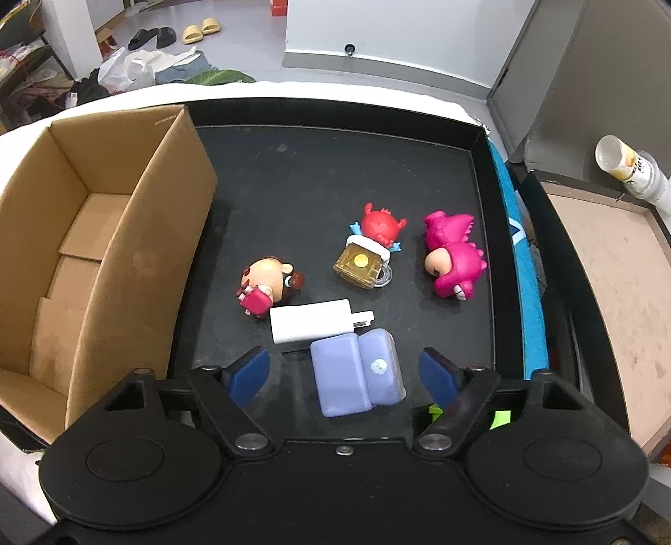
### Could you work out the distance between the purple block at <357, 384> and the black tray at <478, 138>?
26.4cm

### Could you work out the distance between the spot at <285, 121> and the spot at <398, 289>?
19.9cm

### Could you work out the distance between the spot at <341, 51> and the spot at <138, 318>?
133.6cm

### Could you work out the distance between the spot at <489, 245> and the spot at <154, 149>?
27.9cm

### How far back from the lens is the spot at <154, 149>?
18.5cm

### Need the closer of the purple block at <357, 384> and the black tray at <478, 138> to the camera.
the purple block

